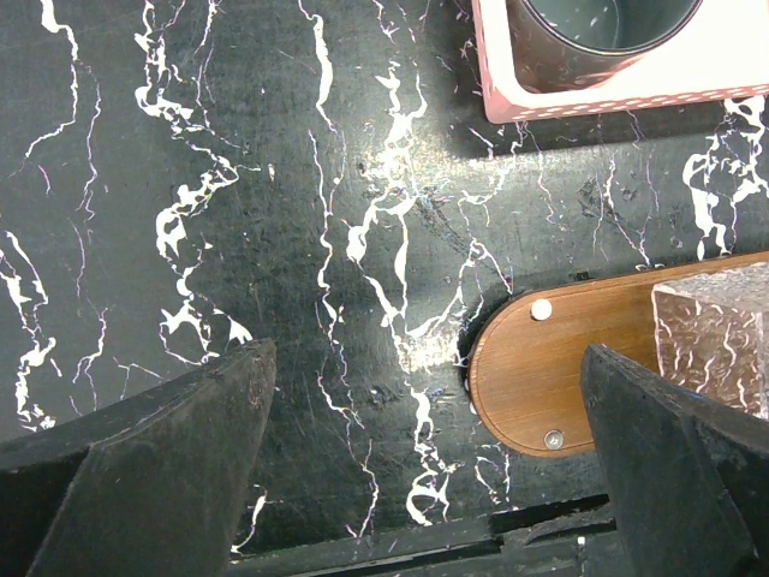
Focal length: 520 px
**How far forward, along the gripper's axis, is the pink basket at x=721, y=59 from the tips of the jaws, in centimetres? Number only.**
23.1

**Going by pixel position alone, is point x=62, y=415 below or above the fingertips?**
below

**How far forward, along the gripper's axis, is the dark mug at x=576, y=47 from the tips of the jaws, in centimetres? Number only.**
13.9

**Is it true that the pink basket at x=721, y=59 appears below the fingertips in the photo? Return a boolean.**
false

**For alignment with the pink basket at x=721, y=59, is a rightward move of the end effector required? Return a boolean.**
true

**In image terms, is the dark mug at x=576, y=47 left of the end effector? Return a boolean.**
false

